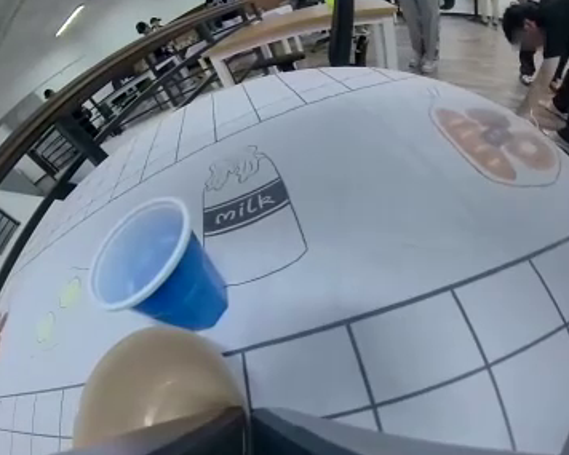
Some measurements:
Q1. The tan bowl at x=154, y=387 from the milk bottle drawing at x=253, y=217, distance? In cm, please.
A1. 15.4

Q2. Is point x=366, y=292 in excess of 9.3 cm from the lens?
A2. Yes

Q3. Could you tell me how far apart point x=154, y=259 and point x=366, y=292 really are? In cm, please.
A3. 12.9

